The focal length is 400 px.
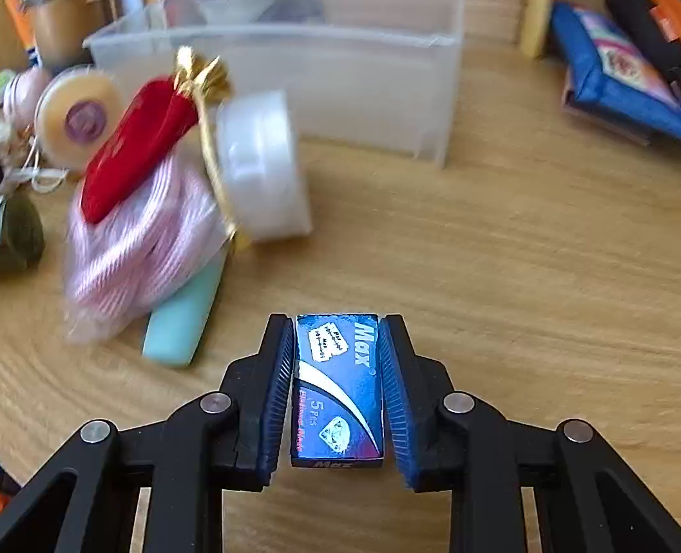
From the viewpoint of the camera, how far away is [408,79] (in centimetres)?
18.1

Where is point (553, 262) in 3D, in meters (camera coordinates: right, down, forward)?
(0.104, -0.005, 0.175)

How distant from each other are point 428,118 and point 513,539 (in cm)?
19.7

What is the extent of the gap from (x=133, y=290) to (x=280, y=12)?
30.4cm

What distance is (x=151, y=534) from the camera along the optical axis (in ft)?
0.152

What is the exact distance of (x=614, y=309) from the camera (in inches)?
6.17

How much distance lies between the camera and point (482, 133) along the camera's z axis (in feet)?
0.793

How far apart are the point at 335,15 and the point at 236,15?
10.5 cm

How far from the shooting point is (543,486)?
0.068m

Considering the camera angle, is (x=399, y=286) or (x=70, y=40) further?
(x=70, y=40)

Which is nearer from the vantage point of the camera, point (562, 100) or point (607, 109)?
point (607, 109)

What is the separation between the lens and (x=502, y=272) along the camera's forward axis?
0.173m

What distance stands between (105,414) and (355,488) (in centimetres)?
9.9

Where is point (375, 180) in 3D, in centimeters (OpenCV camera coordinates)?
(1.9, -5.2, 21.3)

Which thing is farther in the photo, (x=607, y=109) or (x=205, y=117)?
(x=607, y=109)

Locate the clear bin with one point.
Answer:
[312,72]

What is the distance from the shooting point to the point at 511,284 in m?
0.169

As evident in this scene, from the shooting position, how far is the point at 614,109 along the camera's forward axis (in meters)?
0.206
